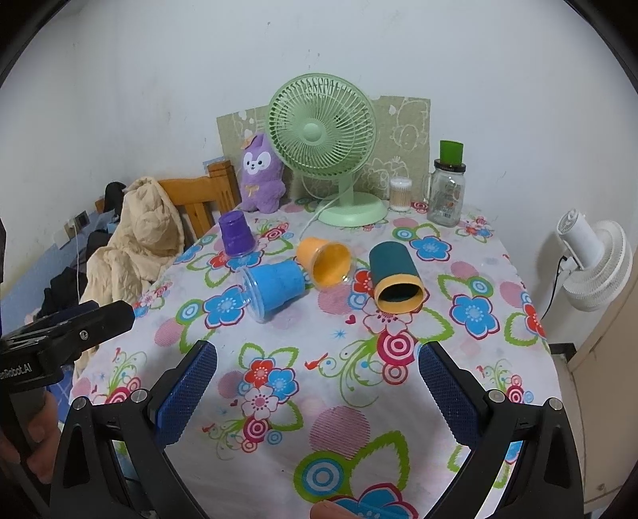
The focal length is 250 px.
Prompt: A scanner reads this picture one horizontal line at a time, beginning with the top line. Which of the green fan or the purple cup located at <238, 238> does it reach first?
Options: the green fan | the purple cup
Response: the green fan

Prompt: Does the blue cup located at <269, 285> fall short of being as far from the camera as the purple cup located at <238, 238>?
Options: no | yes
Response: yes

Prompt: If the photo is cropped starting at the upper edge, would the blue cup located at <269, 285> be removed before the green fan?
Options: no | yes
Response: no

